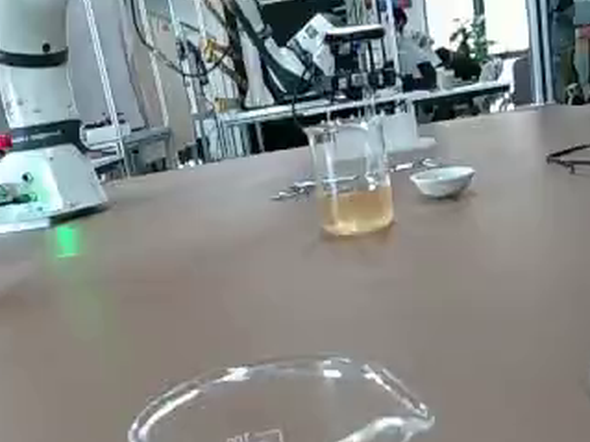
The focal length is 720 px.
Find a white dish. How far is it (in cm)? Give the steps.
Pixel: (444, 182)
Edge pixels: (413, 182), (470, 182)
Size in pixels = 470 − 413 = 57 px
Actual size ≈ 6.0 cm
Depth = focal length × actual size ÷ size in pixels = 720 × 6.0 ÷ 57 = 75.8 cm
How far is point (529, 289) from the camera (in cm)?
43.1
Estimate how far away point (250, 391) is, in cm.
18.3
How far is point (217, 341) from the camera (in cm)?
43.7
